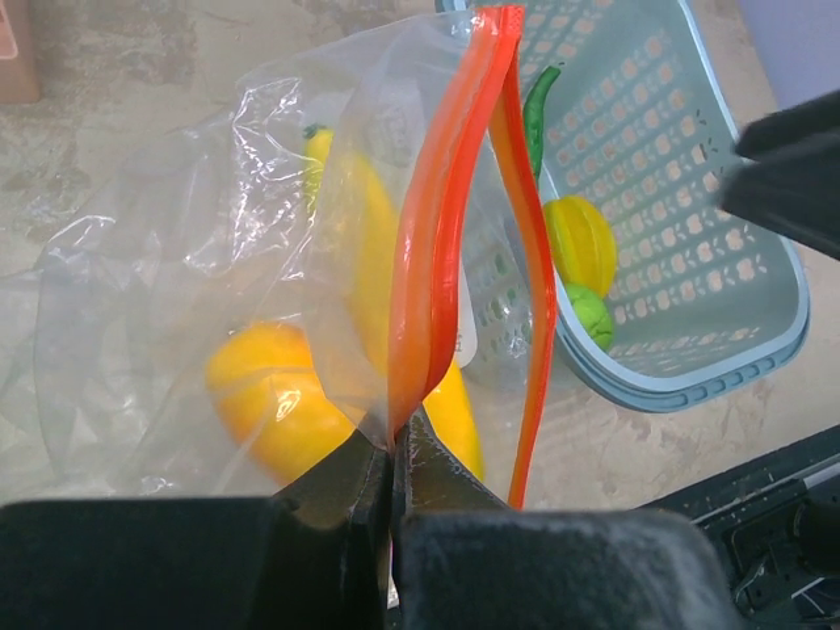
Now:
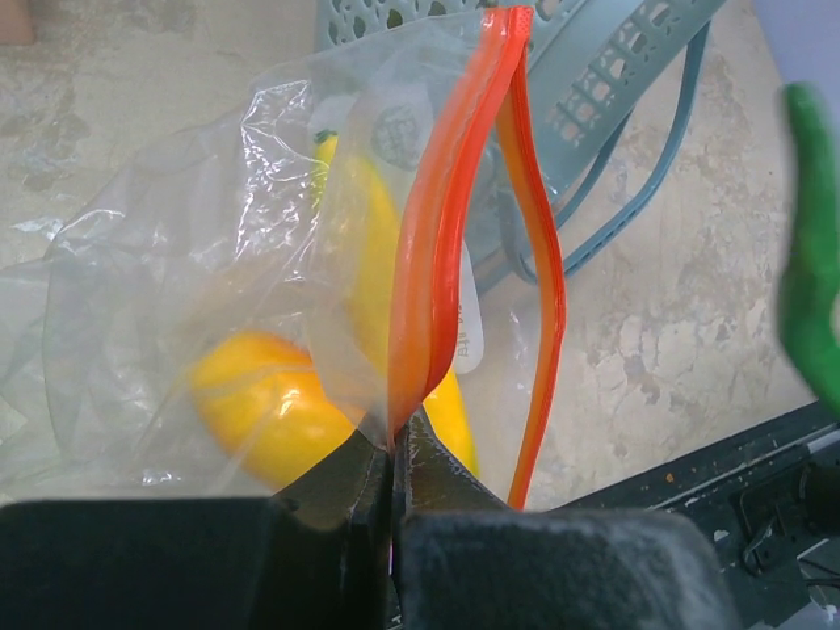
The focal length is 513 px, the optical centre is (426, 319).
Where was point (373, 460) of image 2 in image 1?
on the gripper
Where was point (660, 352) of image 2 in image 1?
hidden
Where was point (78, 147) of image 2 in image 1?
[79, 199]
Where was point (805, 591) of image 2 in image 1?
out of view
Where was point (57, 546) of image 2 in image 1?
on the gripper
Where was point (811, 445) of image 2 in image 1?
[808, 480]
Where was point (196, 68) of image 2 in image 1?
[193, 118]
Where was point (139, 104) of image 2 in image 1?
[138, 155]
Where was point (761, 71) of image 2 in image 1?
[758, 101]
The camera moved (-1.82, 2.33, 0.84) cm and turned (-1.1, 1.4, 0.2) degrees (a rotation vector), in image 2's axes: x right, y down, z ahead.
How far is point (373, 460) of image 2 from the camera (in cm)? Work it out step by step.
Same point in image 1: it moves with the camera, so can't triangulate
Estimated depth ≈ 9.4 cm
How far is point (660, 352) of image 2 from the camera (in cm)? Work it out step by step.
Same point in image 1: hidden, so can't triangulate
Estimated depth ≈ 47.1 cm
